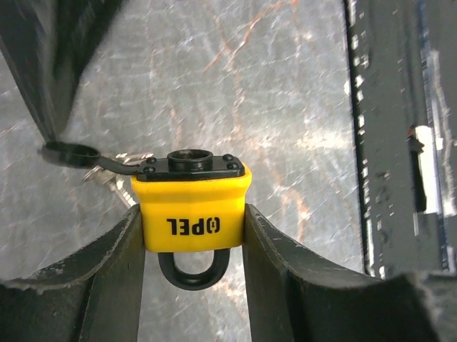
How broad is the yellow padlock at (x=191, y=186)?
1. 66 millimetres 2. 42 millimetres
2

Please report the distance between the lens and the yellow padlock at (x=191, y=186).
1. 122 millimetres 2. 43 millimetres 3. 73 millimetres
1

